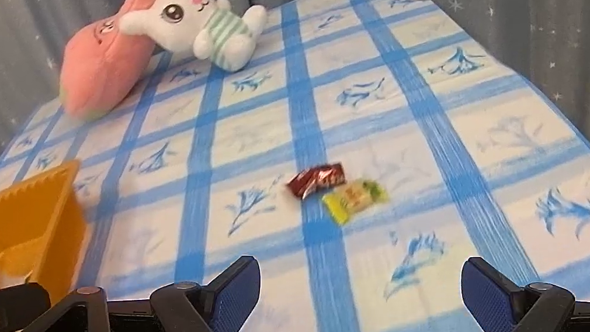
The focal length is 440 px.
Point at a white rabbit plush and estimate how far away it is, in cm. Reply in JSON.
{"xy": [184, 20], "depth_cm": 51.7}
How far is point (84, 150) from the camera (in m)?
0.534
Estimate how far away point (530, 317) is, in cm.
7.7
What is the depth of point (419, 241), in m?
0.304
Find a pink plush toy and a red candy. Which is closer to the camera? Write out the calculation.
Pink plush toy: pixel (103, 60), depth ≈ 53.7 cm
Red candy: pixel (323, 176), depth ≈ 36.1 cm
Comparison: 36.1 < 53.7
Closer: red candy
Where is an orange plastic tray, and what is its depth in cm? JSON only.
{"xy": [21, 234], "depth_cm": 40.0}
